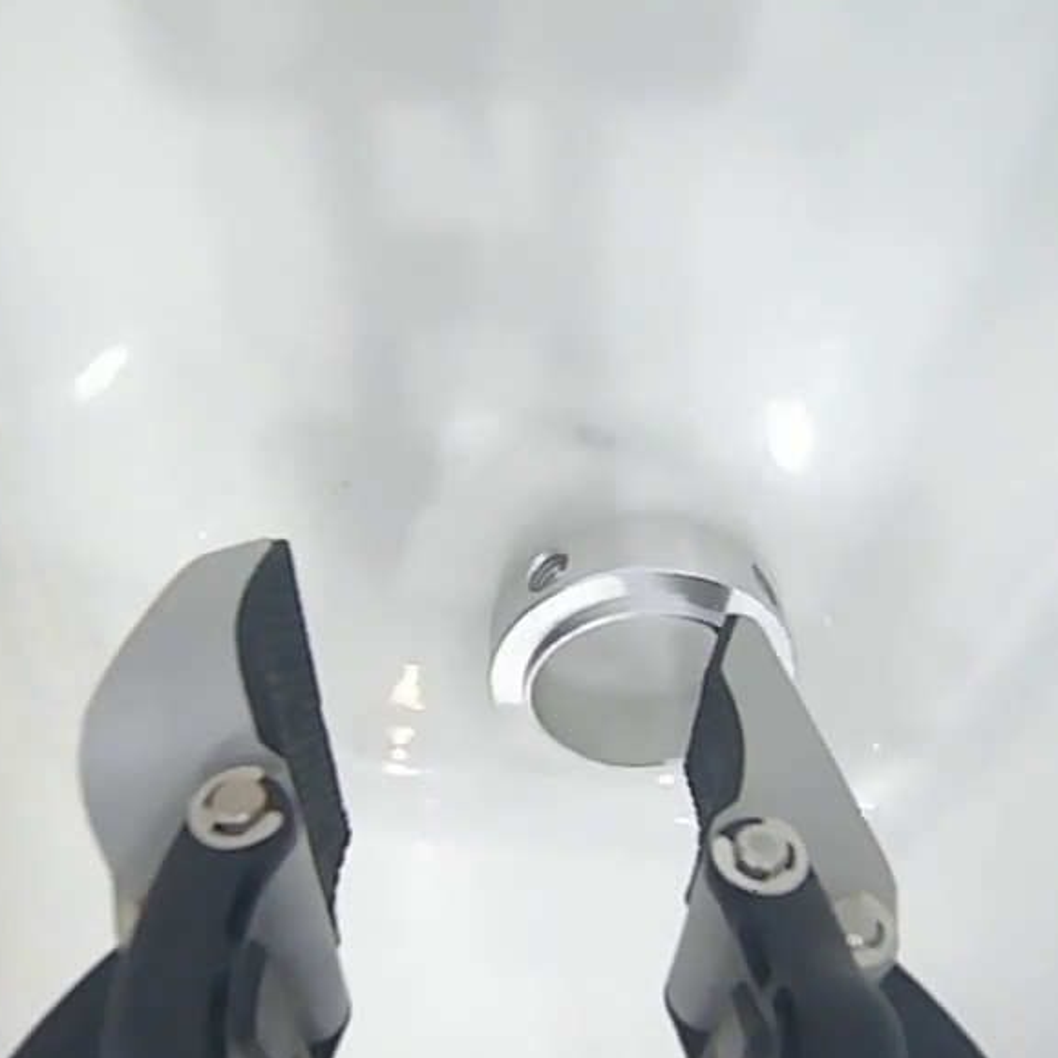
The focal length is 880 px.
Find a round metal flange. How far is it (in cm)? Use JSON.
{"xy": [613, 616], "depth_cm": 13.3}
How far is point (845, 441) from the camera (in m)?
0.125
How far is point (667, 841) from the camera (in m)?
0.195
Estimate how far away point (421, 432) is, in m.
0.127
